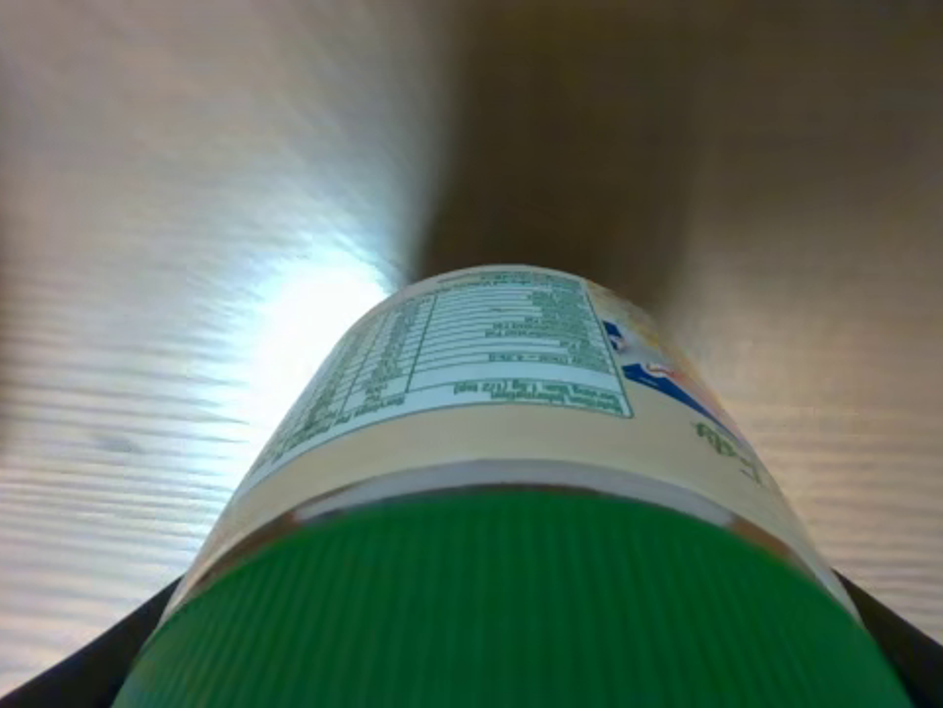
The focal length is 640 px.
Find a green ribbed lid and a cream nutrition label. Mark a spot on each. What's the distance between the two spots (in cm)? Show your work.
Green ribbed lid: at (486, 598), depth ~ 4.6 cm
Cream nutrition label: at (494, 341), depth ~ 7.9 cm
Gap in the image plane ~ 1.9 cm
Depth gap = 7.9 - 4.6 = 3.3 cm
Total distance = sqrt(gap in the image plane**2 + depth gap**2) = sqrt(1.9**2 + 3.3**2) = 3.8 cm
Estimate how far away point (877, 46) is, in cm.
11.7
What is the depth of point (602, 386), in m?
0.071
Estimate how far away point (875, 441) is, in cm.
14.8
